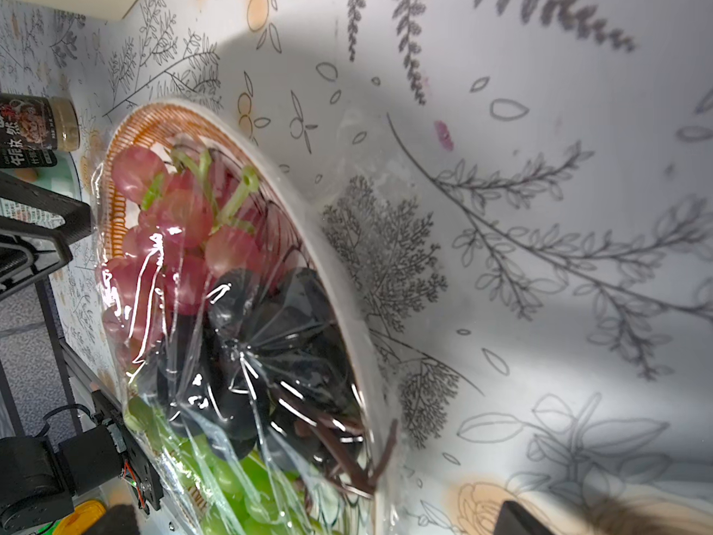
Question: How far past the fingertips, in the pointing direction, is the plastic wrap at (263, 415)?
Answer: 0.023 metres.

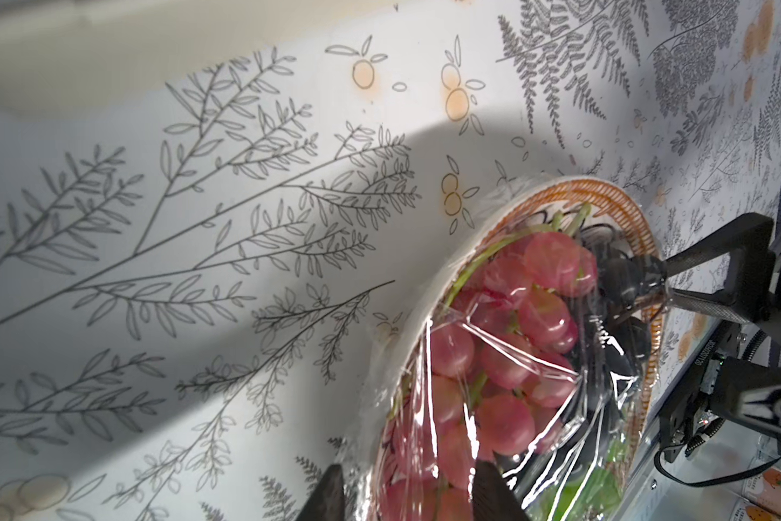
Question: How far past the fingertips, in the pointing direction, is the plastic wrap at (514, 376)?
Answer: 0.037 metres.

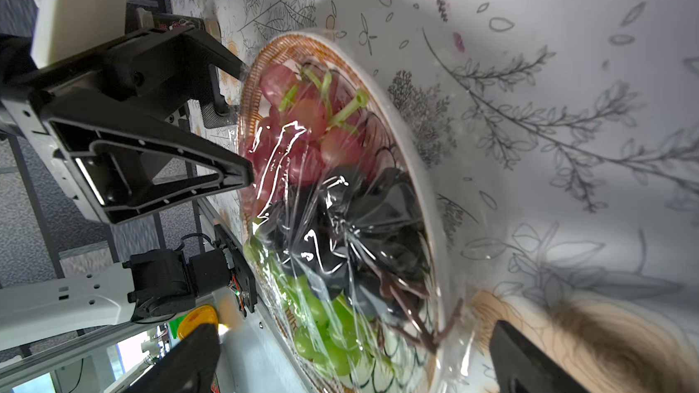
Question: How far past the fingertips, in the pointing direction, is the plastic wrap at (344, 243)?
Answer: 0.031 metres.

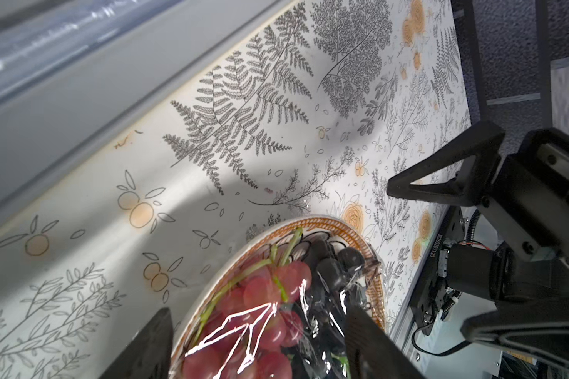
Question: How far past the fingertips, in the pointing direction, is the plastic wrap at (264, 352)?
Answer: 0.019 metres.

